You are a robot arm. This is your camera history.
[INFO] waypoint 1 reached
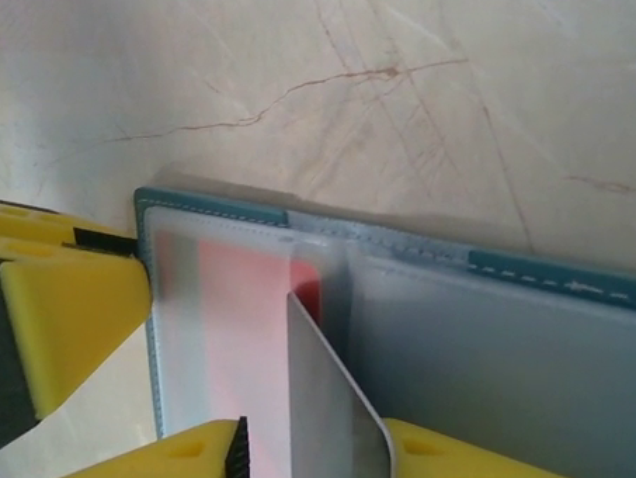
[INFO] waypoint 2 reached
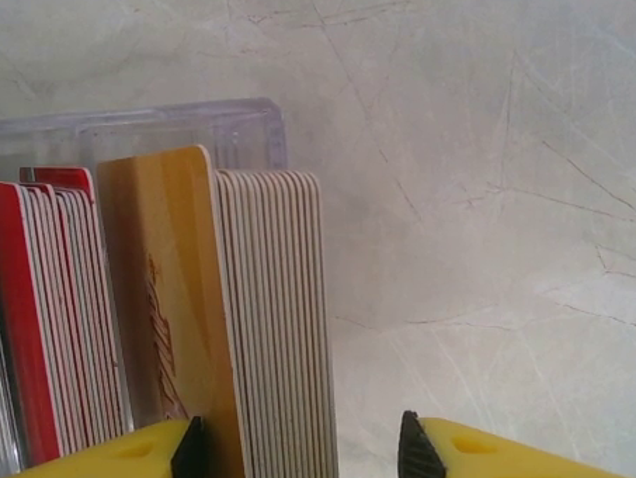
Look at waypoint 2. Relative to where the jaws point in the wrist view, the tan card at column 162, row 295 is 2.1cm up.
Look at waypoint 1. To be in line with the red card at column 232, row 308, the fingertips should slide 1.7cm left.
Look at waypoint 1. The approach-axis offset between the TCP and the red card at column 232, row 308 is 4.9cm.
